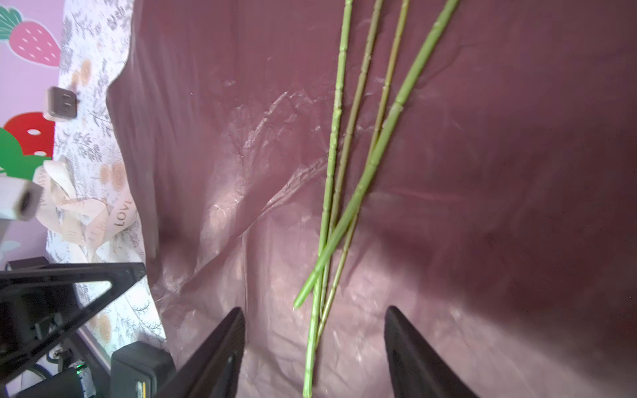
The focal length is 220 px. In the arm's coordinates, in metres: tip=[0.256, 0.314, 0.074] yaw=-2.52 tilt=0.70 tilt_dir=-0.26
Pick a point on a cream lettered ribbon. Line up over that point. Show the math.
Cream lettered ribbon: at (86, 210)
Where the gripper would land: (356, 279)
Error right in the picture ≈ -0.423 m
Error up in the picture ≈ 0.042 m
Picture right, in the arm's axes = (cos(yaw), sin(yaw)) = (cos(-2.52), sin(-2.52)) = (-0.813, -0.582)
Picture up, in the arm's axes = (-sin(yaw), cos(yaw)) = (0.582, -0.813)
Move = error right * picture right + error up * picture up = -0.423 * (-0.813, -0.582) + 0.042 * (0.582, -0.813) = (0.368, 0.212) m
Target = tip + move = (0.256, 0.314) + (0.368, 0.212) = (0.624, 0.526) m
Distance to move = sqrt(0.368^2 + 0.212^2) = 0.425 m
Lined up before the move (within 0.02 m)? 0.425 >= 0.02, so no
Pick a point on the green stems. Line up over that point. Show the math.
Green stems: at (362, 179)
Where the gripper would land: (356, 279)
Error right in the picture ≈ 0.006 m
Error up in the picture ≈ 0.062 m
Picture right, in the arm's axes = (cos(yaw), sin(yaw)) = (cos(-2.52), sin(-2.52)) = (-0.813, -0.582)
Picture up, in the arm's axes = (-sin(yaw), cos(yaw)) = (0.582, -0.813)
Move = error right * picture right + error up * picture up = 0.006 * (-0.813, -0.582) + 0.062 * (0.582, -0.813) = (0.031, -0.054) m
Target = tip + move = (0.256, 0.314) + (0.031, -0.054) = (0.287, 0.260) m
Distance to move = sqrt(0.031^2 + (-0.054)^2) = 0.062 m
Lined up before the move (within 0.02 m)? 0.062 >= 0.02, so no
